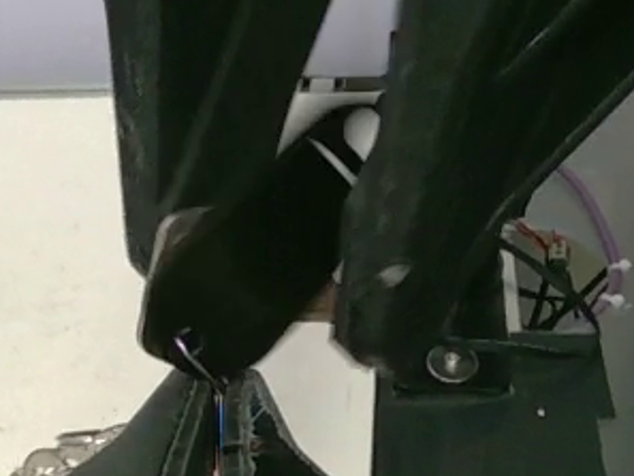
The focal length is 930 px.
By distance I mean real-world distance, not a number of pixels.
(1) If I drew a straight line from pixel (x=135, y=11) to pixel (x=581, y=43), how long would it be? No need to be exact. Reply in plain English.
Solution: Pixel (x=135, y=11) and pixel (x=581, y=43) sit about 6 centimetres from each other.
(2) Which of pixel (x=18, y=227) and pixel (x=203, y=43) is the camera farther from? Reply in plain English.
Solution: Checking pixel (x=18, y=227) against pixel (x=203, y=43), the farther from the camera turns out to be pixel (x=18, y=227).
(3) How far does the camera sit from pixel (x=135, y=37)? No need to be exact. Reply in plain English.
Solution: Pixel (x=135, y=37) appears at a camera distance of 12 centimetres.
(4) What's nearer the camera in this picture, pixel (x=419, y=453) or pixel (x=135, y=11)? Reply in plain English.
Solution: The nearer to the camera, of pixel (x=419, y=453) and pixel (x=135, y=11), is pixel (x=135, y=11).
